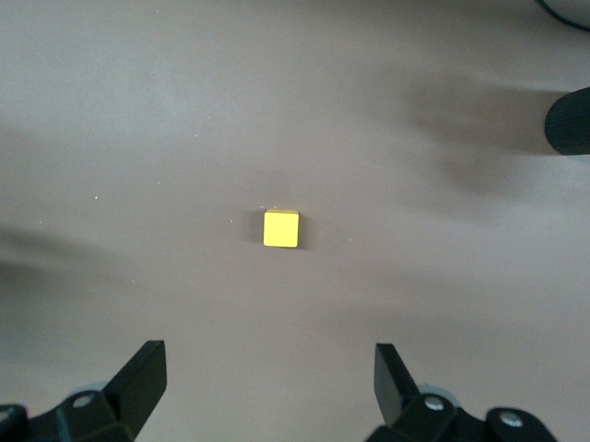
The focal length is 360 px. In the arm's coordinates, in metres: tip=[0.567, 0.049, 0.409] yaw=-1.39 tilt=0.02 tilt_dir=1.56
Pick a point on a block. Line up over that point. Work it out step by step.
Block: pixel (281, 229)
Spot straight below the gripper: (291, 235)
Gap right in the image ≈ -0.015 m
Gap up in the image ≈ 0.009 m
Image right, in the arm's axes = (cos(yaw), sin(yaw)) = (cos(-1.39), sin(-1.39)) = (0.180, -0.984)
Image up, in the arm's axes = (-sin(yaw), cos(yaw)) = (0.984, 0.180)
Move = gap right × image right + gap up × image up = -0.015 × (0.180, -0.984) + 0.009 × (0.984, 0.180) = (0.006, 0.016) m
Goal = tip + move = (0.567, 0.049) + (0.006, 0.016) = (0.573, 0.065) m
Length of the move = √(0.006² + 0.016²) = 0.017 m
Lined up to begin with (within 0.02 m)? 0.017 < 0.02, so yes
